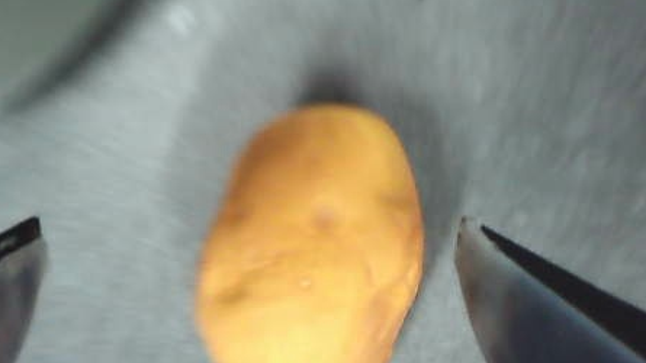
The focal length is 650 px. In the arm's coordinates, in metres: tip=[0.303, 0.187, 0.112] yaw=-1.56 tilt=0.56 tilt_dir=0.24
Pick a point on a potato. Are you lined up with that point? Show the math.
Potato: pixel (309, 266)
Going straight down, the gripper lands at: (271, 231)
Error right in the image ≈ 0.011 m
Error up in the image ≈ -0.009 m
Image right, in the arm's axes = (cos(yaw), sin(yaw)) = (cos(-1.56), sin(-1.56)) = (0.011, -1.000)
Image up, in the arm's axes = (-sin(yaw), cos(yaw)) = (1.000, 0.011)
Move = error right · image right + error up · image up = 0.011 · (0.011, -1.000) + (-0.009) · (1.000, 0.011) = (-0.009, -0.011) m
Target = tip + move = (0.303, 0.187) + (-0.009, -0.011) = (0.294, 0.176) m
Length of the move = √((-0.009)² + (-0.011)²) = 0.014 m
Lined up (within 0.02 m)? 0.014 < 0.02, so yes
